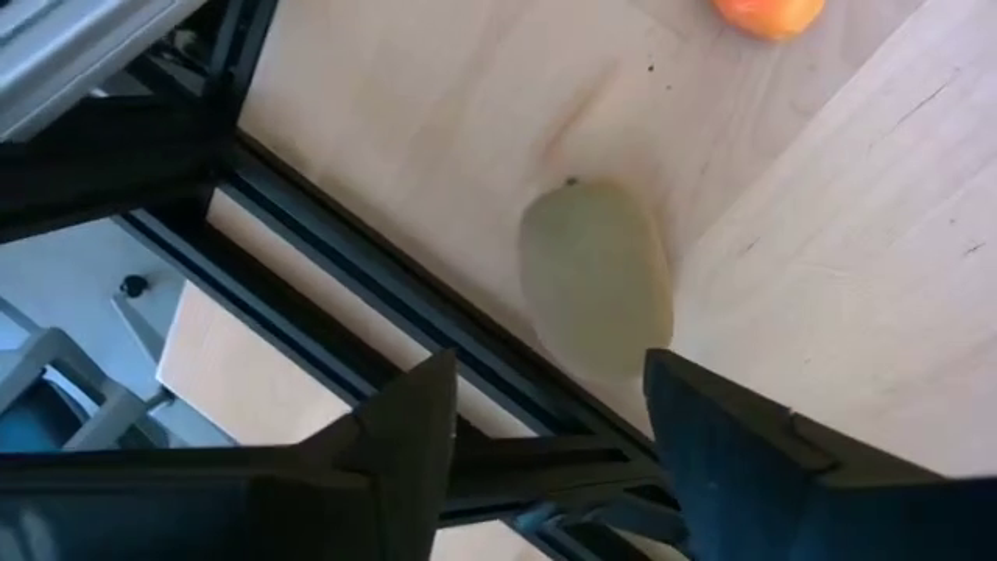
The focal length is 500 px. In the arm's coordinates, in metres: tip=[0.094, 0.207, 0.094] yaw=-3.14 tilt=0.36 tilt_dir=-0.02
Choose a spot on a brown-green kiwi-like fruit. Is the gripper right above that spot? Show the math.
Brown-green kiwi-like fruit: at (595, 281)
Spot straight below the gripper: (594, 288)
Error right in the picture ≈ 0.000 m
Error up in the picture ≈ 0.002 m
Picture right, in the arm's axes = (cos(yaw), sin(yaw)) = (cos(-3.14), sin(-3.14)) = (-1.000, -0.002)
Picture up, in the arm's axes = (-sin(yaw), cos(yaw)) = (0.002, -1.000)
Move = error right · picture right + error up · picture up = 0.000 · (-1.000, -0.002) + 0.002 · (0.002, -1.000) = (0.000, -0.002) m
Target = tip + move = (0.094, 0.207) + (0.000, -0.002) = (0.094, 0.205) m
Length of the move = √(0.000² + (-0.002)²) = 0.002 m
Lined up (within 0.02 m)? 0.002 < 0.02, so yes
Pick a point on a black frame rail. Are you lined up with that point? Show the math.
Black frame rail: at (390, 312)
Spot straight below the gripper: (594, 288)
Error right in the picture ≈ -0.088 m
Error up in the picture ≈ -0.031 m
Picture right, in the arm's axes = (cos(yaw), sin(yaw)) = (cos(-3.14), sin(-3.14)) = (-1.000, -0.002)
Picture up, in the arm's axes = (-sin(yaw), cos(yaw)) = (0.002, -1.000)
Move = error right · picture right + error up · picture up = -0.088 · (-1.000, -0.002) + (-0.031) · (0.002, -1.000) = (0.088, 0.031) m
Target = tip + move = (0.094, 0.207) + (0.088, 0.031) = (0.182, 0.238) m
Length of the move = √(0.088² + 0.031²) = 0.093 m
Lined up (within 0.02 m)? 0.093 ≥ 0.02, so no
